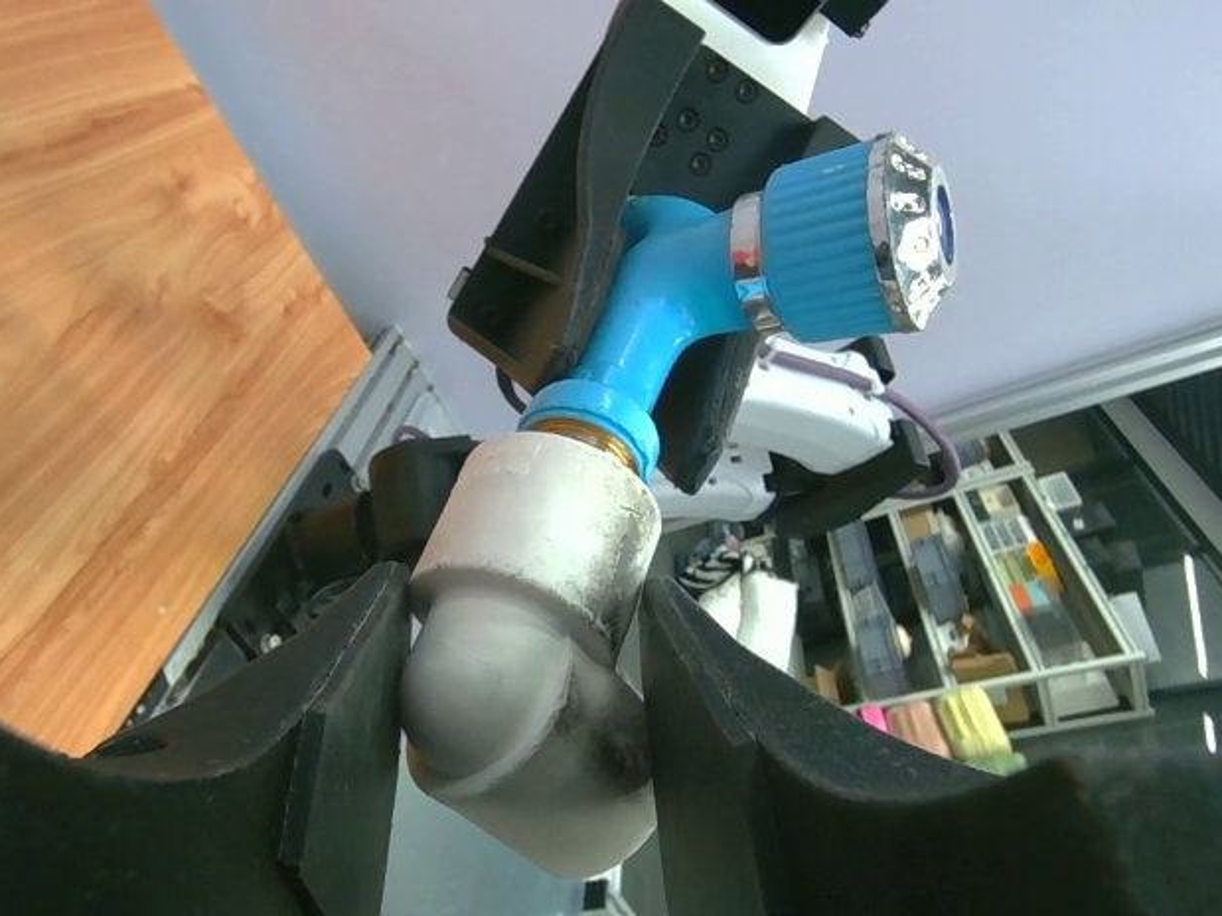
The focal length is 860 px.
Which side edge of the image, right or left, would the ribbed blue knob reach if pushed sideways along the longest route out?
left
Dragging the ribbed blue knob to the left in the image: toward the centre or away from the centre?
toward the centre
